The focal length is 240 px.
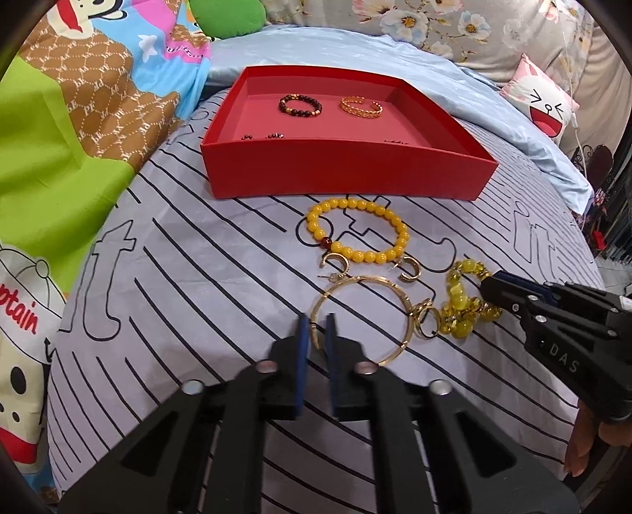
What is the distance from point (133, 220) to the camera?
153mm

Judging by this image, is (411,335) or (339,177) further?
(339,177)

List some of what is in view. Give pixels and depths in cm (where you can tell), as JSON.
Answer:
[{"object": "gold ring", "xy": [426, 322]}, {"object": "dark bead bracelet", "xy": [299, 106]}, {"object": "yellow bead bracelet", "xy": [358, 231]}, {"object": "red box", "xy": [348, 174], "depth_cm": 16.9}, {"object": "gold cuff", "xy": [361, 106], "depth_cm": 30.0}, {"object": "green cushion", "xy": [224, 15]}]

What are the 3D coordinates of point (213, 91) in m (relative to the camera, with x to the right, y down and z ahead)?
(-0.178, -0.286, 0.321)

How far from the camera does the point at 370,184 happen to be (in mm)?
178

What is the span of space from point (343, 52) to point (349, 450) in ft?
2.217

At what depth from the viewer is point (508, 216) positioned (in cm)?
20.5

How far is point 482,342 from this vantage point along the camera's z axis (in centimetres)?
12.9

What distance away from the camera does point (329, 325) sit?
0.376 ft

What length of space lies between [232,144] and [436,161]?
0.479 ft

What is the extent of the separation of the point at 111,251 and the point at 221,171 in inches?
4.15

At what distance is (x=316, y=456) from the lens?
0.298 feet

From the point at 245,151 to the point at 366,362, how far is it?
136 millimetres

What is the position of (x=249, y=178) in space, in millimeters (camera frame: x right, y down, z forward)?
(-47, -55, 160)

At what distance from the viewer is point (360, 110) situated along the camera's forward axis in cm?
27.3

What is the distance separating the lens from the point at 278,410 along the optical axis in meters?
0.063

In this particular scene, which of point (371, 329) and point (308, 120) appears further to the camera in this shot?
point (308, 120)

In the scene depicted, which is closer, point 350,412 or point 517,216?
point 350,412
